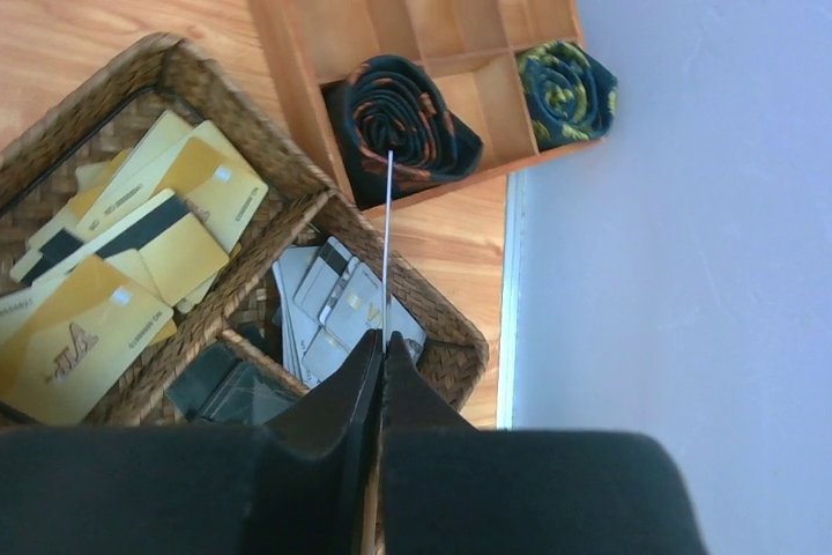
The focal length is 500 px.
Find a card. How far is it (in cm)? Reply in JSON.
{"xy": [52, 370], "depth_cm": 26.1}
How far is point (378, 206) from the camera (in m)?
0.319
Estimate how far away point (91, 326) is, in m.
0.266
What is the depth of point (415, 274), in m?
0.305
